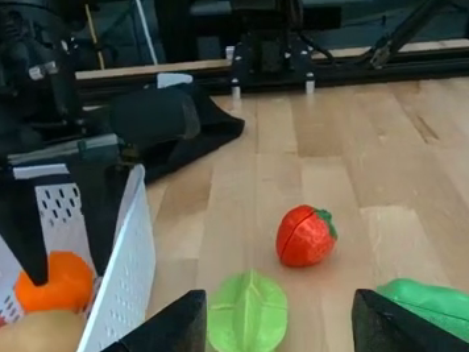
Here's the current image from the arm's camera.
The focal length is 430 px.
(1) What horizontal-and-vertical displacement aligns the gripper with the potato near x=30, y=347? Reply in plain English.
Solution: Slide 132 mm to the left and 87 mm down.
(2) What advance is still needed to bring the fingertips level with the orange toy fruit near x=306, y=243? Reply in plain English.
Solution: Around 196 mm forward.
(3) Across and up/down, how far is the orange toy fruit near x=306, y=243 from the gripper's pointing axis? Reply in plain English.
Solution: To center the orange toy fruit near x=306, y=243 on the tool axis, the gripper moves 35 mm to the right and 57 mm down.
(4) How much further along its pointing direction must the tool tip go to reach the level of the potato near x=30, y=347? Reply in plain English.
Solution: I'd say 109 mm.
